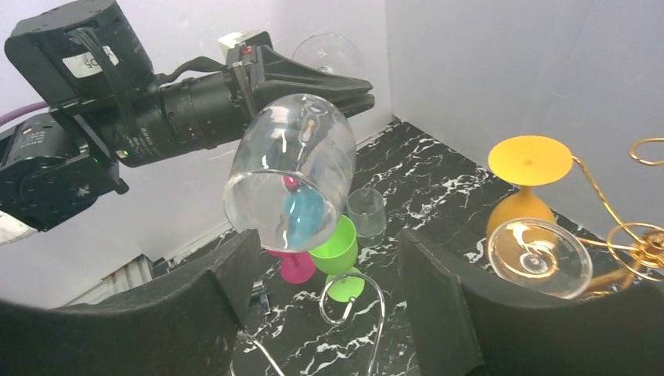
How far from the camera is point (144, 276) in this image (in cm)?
74.8

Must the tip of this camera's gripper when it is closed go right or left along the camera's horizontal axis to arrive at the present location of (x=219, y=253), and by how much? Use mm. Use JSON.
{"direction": "left", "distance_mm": 35}

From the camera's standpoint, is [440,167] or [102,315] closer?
[102,315]

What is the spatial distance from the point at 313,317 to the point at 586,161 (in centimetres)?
54.6

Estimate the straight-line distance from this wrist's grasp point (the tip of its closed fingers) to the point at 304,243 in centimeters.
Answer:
3.0

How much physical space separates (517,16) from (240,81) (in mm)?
521

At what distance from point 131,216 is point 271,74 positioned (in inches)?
23.85

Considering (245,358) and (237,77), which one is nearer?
(237,77)

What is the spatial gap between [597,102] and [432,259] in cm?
57.6

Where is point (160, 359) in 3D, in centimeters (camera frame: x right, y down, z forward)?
(-3.3, 3.2, 6.4)

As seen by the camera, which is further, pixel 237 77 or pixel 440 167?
pixel 440 167

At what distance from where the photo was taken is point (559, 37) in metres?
0.509

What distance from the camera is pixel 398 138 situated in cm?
89.8

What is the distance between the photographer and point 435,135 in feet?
2.856

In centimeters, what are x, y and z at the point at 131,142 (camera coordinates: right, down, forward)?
(-15.4, -3.8, 25.8)

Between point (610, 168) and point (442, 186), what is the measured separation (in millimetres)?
299

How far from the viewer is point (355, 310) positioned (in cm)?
60.8

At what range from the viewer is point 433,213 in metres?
0.717

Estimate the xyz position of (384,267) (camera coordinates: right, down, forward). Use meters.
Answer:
(0.100, 0.146, 0.654)

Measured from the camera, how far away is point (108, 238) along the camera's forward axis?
0.702 meters

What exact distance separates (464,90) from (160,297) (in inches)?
29.78

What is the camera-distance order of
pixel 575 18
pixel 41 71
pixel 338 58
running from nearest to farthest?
pixel 41 71, pixel 338 58, pixel 575 18

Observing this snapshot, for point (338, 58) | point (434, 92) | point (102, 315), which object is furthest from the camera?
point (434, 92)

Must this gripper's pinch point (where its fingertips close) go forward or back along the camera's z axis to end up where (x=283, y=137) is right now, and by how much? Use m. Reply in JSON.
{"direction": "forward", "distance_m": 0.019}

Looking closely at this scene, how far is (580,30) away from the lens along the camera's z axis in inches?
18.90

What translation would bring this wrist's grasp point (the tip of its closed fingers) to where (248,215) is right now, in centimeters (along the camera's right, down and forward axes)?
(-4.0, -0.7, 2.0)

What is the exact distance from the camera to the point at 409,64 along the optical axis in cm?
81.4
